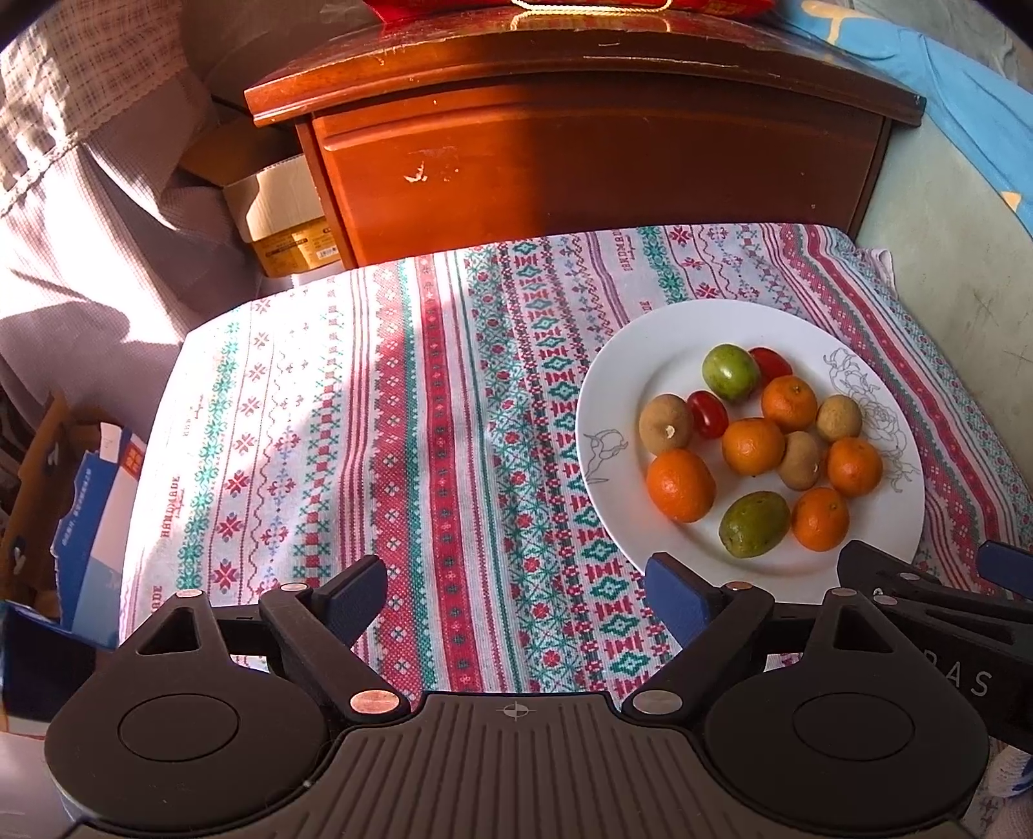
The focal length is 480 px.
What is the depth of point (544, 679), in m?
0.187
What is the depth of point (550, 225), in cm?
32.9
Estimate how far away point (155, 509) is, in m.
0.236
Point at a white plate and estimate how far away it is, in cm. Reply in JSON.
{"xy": [654, 356], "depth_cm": 26.2}
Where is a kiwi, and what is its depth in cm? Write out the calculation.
Position in the image: (665, 423)
Endpoints: (638, 430), (691, 415)
Span in pixels = √((691 - 638)² + (430 - 415)²) = 55 px
Real span ≈ 2.7 cm
Distance = focal length × real span / span in pixels = 480 × 2.7 / 55 = 23.6 cm
